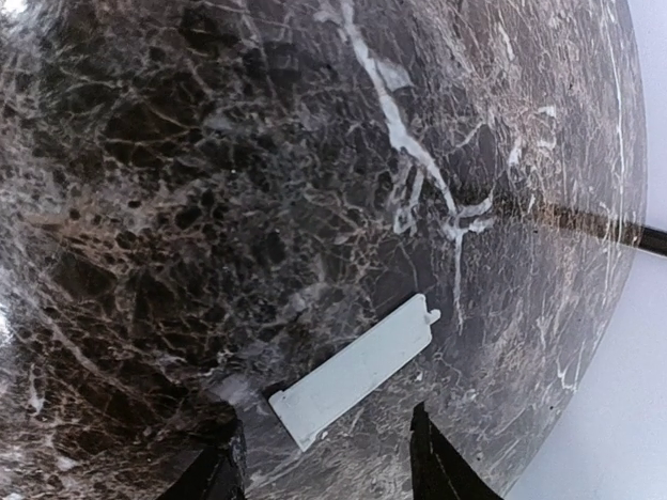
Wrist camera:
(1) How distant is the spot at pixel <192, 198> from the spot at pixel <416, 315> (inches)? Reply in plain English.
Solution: Close to 3in.
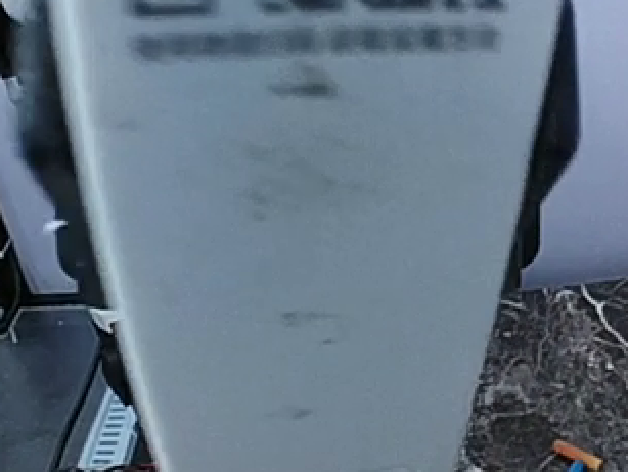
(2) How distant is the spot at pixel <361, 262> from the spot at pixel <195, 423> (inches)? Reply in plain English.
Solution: Close to 1in.
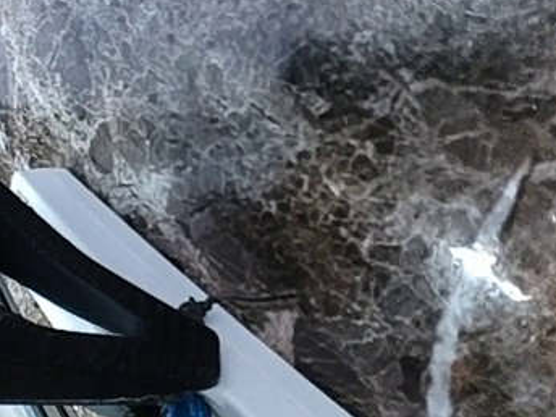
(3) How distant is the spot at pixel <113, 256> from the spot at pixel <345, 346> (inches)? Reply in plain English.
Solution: Close to 3in.
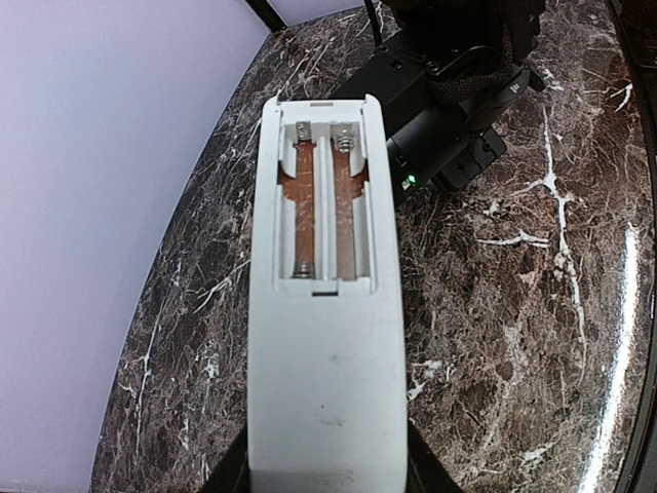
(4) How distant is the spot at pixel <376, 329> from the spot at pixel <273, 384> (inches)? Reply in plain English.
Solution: Close to 1in.
